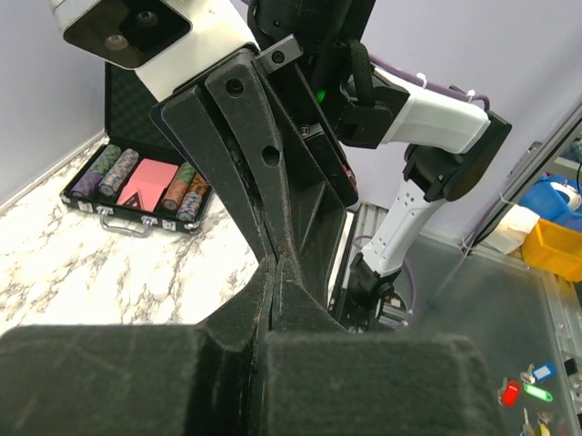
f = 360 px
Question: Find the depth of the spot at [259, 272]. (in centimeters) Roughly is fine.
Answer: ~13 centimeters

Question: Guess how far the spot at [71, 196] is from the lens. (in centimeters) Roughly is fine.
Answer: ~76 centimeters

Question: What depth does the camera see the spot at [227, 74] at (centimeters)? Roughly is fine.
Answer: ~15 centimeters

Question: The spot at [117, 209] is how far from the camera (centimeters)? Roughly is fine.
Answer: ~76 centimeters

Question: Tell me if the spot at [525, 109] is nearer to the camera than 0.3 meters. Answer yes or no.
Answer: no

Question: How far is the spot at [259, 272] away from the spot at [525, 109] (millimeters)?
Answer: ~787 millimeters

